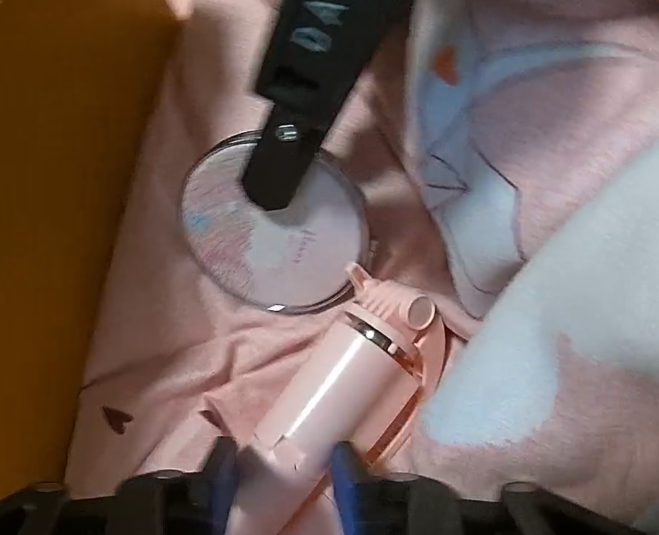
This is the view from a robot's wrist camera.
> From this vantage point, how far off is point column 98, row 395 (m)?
0.193 meters.
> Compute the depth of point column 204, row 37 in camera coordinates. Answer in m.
0.218 meters.
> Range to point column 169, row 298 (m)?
0.197 meters.
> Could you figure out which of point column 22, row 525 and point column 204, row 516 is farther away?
Point column 204, row 516.
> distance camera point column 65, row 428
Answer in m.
0.186 meters.
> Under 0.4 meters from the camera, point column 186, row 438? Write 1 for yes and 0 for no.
1
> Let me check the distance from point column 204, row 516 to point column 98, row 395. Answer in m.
0.120 meters.
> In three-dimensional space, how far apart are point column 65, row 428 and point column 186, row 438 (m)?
0.051 meters.
